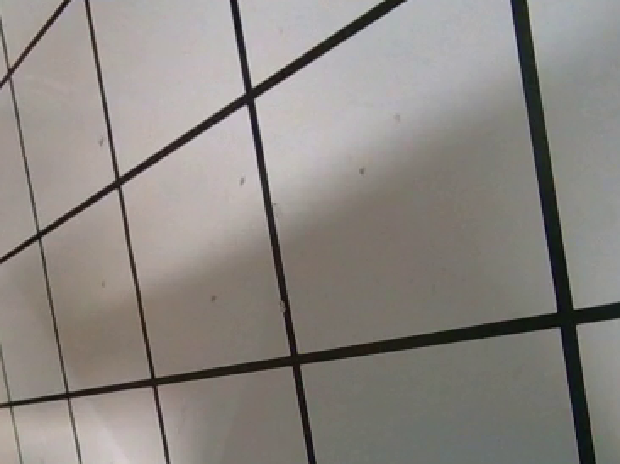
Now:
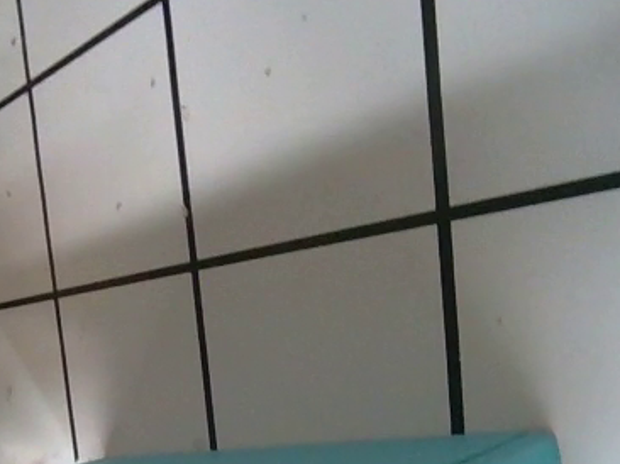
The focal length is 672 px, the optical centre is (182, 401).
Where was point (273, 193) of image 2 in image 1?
[375, 291]
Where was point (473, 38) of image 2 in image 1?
[588, 137]
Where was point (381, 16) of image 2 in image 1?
[483, 115]
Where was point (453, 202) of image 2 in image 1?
[576, 305]
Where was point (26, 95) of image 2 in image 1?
[116, 192]
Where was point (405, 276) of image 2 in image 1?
[527, 380]
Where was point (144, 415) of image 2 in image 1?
out of view
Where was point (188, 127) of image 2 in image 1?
[282, 224]
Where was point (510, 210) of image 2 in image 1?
out of view
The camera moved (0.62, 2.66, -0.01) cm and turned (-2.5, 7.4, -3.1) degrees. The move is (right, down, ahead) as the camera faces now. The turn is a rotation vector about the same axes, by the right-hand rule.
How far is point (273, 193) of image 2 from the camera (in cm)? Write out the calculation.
Same point in image 1: (375, 291)
Lens distortion: small
Without the rotation = (375, 291) rotated by (2.5, -7.4, 3.1) degrees = (291, 272)
Disparity in y = 272 - 193 = 79 px
Pixels from centre = 272 - 401 = -129 px
Depth = (focal length × move down - pixels from centre × move ahead) / disparity = (672 × 2.66 - (-129) × (-0.01)) / 79 = (1787.52 - 1.29) / 79 = 1786.23 / 79 = 22.6 cm
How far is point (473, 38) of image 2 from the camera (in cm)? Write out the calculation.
Same point in image 1: (588, 137)
Lens distortion: small
Without the rotation = (588, 137) rotated by (2.5, -7.4, 3.1) degrees = (496, 141)
Disparity in y = 141 - 38 = 103 px
Pixels from centre = 141 - 401 = -260 px
Depth = (focal length × move down - pixels from centre × move ahead) / disparity = (672 × 2.66 - (-260) × (-0.01)) / 103 = (1787.52 - 2.6) / 103 = 1784.92 / 103 = 17.3 cm
